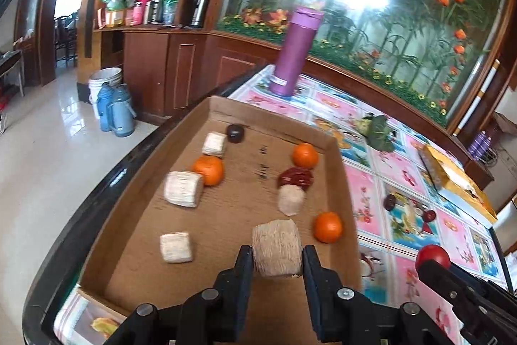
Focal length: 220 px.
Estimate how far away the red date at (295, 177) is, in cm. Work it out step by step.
Actual span ≈ 4.2 cm
Edges: (278, 175), (313, 180)
Span in pixels = sqrt((313 - 278)^2 + (180 - 175)^2) = 35 px
Depth = focal length * actual span / span in pixels = 220 * 4.2 / 35 = 26.4 cm
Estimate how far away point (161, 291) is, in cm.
14.3
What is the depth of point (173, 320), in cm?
6.7
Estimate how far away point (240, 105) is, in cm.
30.5
